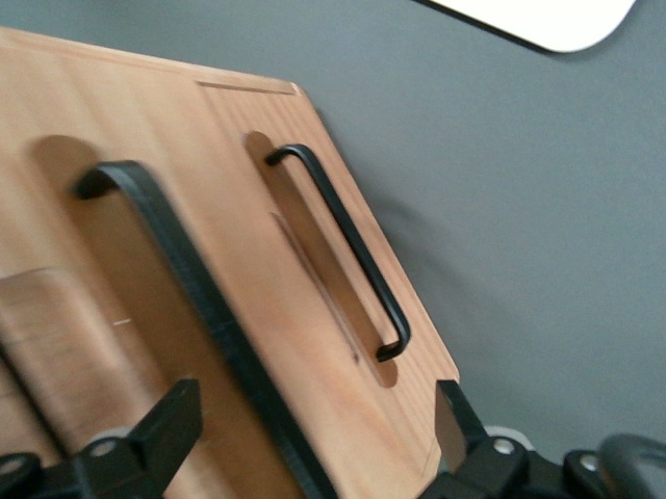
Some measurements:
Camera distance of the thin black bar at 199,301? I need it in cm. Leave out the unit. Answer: 14.9
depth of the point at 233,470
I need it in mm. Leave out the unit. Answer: 150
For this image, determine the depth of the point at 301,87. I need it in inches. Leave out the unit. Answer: 15.1
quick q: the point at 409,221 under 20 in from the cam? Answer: Yes.
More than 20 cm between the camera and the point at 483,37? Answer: Yes.
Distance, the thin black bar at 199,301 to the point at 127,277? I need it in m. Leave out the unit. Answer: 0.029
